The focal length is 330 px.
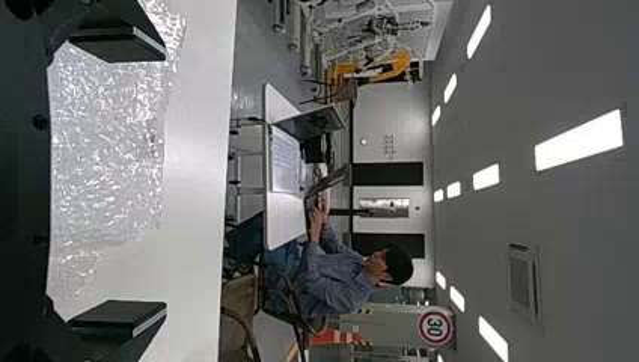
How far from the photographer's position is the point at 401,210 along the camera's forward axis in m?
6.88

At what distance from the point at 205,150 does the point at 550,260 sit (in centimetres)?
347.3

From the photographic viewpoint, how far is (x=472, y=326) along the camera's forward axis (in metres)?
5.22

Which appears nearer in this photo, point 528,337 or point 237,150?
point 237,150

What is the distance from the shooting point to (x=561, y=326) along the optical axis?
283.4cm

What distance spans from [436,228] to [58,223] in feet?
23.54

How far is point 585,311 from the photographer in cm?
251.9

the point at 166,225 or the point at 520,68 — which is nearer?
the point at 166,225

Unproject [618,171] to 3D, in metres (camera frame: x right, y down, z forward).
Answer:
(2.025, -0.058, 2.231)

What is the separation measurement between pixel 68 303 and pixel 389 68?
6.14m

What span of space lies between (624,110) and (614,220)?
0.75 metres

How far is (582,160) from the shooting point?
2.61m

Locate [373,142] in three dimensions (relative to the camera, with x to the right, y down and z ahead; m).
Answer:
(1.026, -0.778, 6.873)

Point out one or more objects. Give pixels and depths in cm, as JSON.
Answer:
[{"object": "bubble wrap", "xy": [109, 150], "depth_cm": 31.5}]

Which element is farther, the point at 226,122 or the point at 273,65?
the point at 273,65

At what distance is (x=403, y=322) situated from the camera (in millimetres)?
5738

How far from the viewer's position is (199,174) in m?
0.52

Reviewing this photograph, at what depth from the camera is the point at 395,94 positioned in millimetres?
6821
